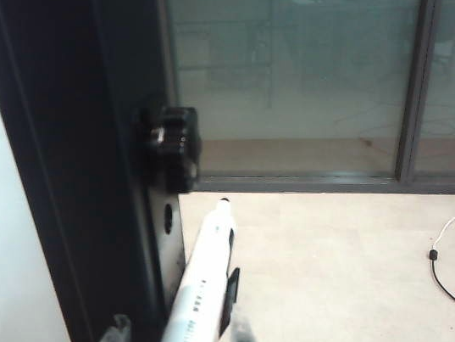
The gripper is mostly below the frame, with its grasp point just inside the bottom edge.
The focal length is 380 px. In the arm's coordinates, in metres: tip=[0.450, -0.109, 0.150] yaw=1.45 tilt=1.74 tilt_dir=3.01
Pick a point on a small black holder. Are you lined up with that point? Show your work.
Small black holder: at (230, 294)
Where the gripper would land if it went straight down: (180, 337)
Error right in the picture ≈ 0.012 m
Error up in the picture ≈ 0.022 m
Picture right, in the arm's axes = (cos(yaw), sin(yaw)) = (cos(1.45), sin(1.45)) = (0.121, 0.993)
Picture up, in the arm's axes = (-sin(yaw), cos(yaw)) = (-0.993, 0.121)
Move = error right × picture right + error up × picture up = 0.012 × (0.121, 0.993) + 0.022 × (-0.993, 0.121) = (-0.020, 0.015) m
New position = tip + move = (0.450, -0.109) + (-0.020, 0.015) = (0.430, -0.094) m
Distance to move = √((-0.020)² + 0.015²) = 0.025 m
Lined up (within 0.02 m)? 0.025 ≥ 0.02, so no
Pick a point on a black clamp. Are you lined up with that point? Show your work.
Black clamp: at (170, 144)
Where the gripper would land if it went straight down: (180, 337)
Error right in the picture ≈ 0.000 m
Error up in the picture ≈ 0.011 m
Picture right, in the arm's axes = (cos(yaw), sin(yaw)) = (cos(1.45), sin(1.45)) = (0.121, 0.993)
Picture up, in the arm's axes = (-sin(yaw), cos(yaw)) = (-0.993, 0.121)
Move = error right × picture right + error up × picture up = 0.000 × (0.121, 0.993) + 0.011 × (-0.993, 0.121) = (-0.011, 0.001) m
New position = tip + move = (0.450, -0.109) + (-0.011, 0.001) = (0.439, -0.108) m
Distance to move = √((-0.011)² + 0.001²) = 0.011 m
Lined up (within 0.02 m)? 0.011 < 0.02, so yes
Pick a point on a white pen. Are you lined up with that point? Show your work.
White pen: at (197, 293)
Where the gripper would land if it went straight down: (180, 337)
Error right in the picture ≈ 0.003 m
Error up in the picture ≈ 0.015 m
Picture right, in the arm's axes = (cos(yaw), sin(yaw)) = (cos(1.45), sin(1.45)) = (0.121, 0.993)
Picture up, in the arm's axes = (-sin(yaw), cos(yaw)) = (-0.993, 0.121)
Move = error right × picture right + error up × picture up = 0.003 × (0.121, 0.993) + 0.015 × (-0.993, 0.121) = (-0.015, 0.005) m
New position = tip + move = (0.450, -0.109) + (-0.015, 0.005) = (0.435, -0.104) m
Distance to move = √((-0.015)² + 0.005²) = 0.016 m
Lined up (within 0.02 m)? 0.016 < 0.02, so yes
